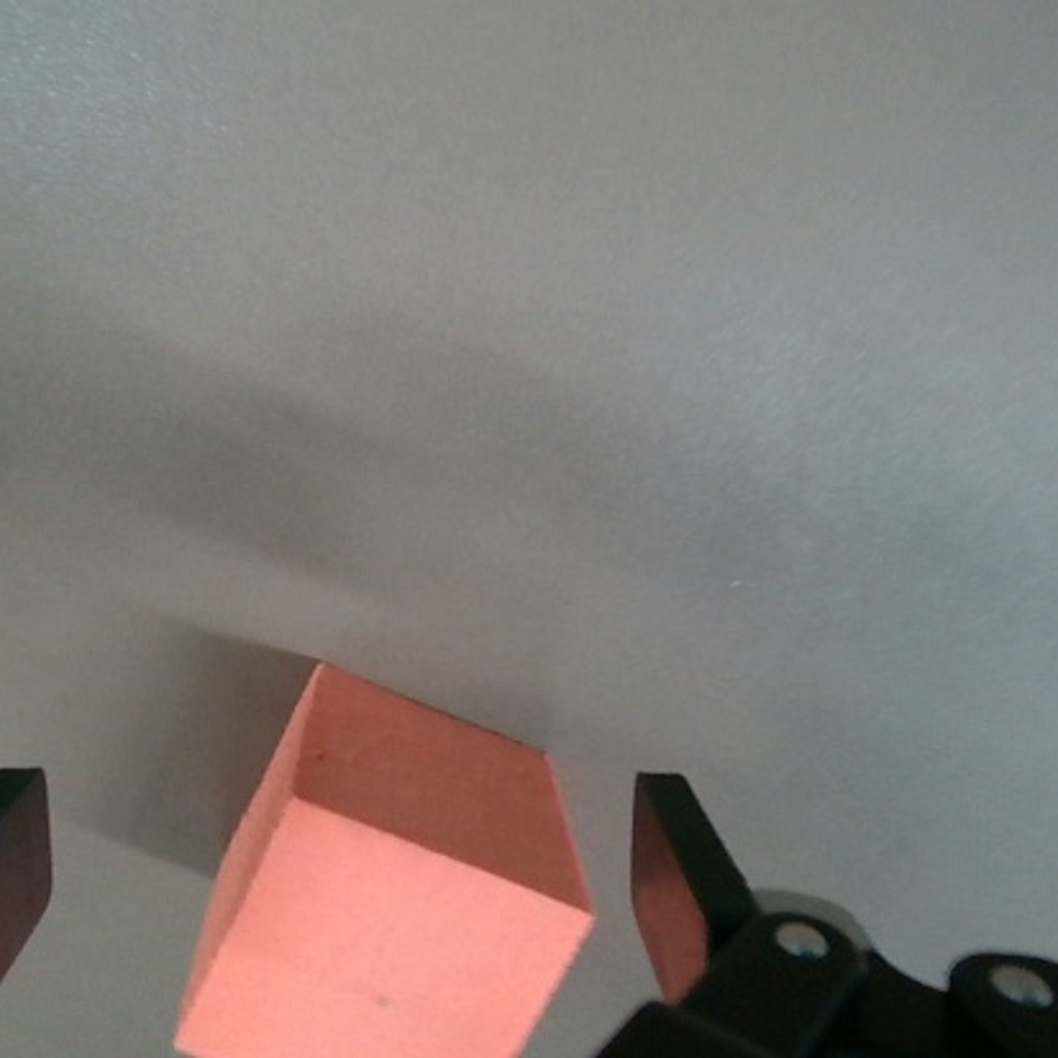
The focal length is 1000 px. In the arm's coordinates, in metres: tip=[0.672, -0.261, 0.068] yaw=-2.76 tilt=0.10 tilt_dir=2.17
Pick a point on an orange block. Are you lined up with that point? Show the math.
Orange block: pixel (395, 892)
Where the gripper would land: (349, 698)
Error right in the image: about 0.009 m
Error up in the image: about -0.021 m
Image right, in the arm's axes = (cos(yaw), sin(yaw)) = (cos(-2.76), sin(-2.76)) = (-0.928, -0.372)
Image up, in the arm's axes = (-sin(yaw), cos(yaw)) = (0.372, -0.928)
Move = error right * image right + error up * image up = 0.009 * (-0.928, -0.372) + (-0.021) * (0.372, -0.928) = (-0.016, 0.016) m
Target = tip + move = (0.672, -0.261) + (-0.016, 0.016) = (0.656, -0.245) m
Distance to move = sqrt((-0.016)^2 + 0.016^2) = 0.023 m
Lined up (within 0.02 m)? 0.023 >= 0.02, so no
